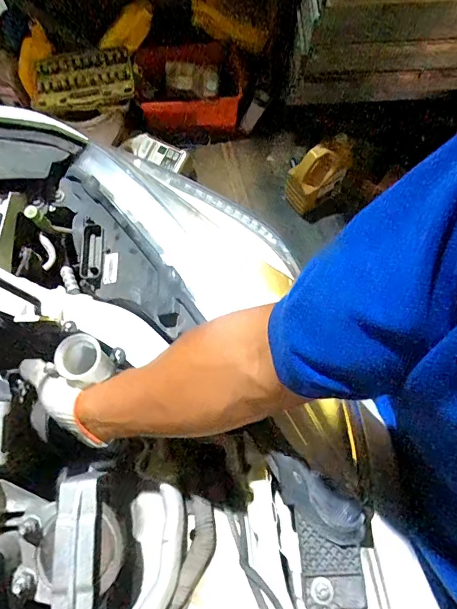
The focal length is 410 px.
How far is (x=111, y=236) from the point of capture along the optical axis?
548 mm

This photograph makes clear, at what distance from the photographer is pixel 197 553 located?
0.473 meters

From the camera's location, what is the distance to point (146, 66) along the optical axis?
1443 mm

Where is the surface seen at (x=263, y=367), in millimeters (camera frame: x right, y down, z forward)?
(28, 50, 327)

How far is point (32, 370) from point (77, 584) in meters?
0.237

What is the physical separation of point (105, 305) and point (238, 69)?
1209 mm

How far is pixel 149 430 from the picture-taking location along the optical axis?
406mm

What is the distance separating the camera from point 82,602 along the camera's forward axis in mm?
425

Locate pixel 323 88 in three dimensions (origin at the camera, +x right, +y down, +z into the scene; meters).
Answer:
(0.231, -0.529, 1.011)

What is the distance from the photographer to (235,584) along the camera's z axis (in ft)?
1.452

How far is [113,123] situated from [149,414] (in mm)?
1300

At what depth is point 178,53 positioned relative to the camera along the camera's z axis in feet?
4.628

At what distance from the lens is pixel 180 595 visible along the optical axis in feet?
1.508

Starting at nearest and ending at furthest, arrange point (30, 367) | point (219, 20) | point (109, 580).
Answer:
1. point (109, 580)
2. point (30, 367)
3. point (219, 20)

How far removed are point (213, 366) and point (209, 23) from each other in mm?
1340

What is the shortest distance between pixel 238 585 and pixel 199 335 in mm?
285

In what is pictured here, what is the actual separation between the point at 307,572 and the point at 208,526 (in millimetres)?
161

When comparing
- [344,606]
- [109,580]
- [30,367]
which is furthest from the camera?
[30,367]

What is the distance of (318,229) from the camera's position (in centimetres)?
164.5

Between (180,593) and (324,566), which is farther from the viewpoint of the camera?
(180,593)

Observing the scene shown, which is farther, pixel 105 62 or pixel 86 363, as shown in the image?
pixel 105 62

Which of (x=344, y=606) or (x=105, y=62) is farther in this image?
(x=105, y=62)

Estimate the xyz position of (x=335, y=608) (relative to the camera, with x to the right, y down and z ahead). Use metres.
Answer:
(0.089, 0.253, 0.344)
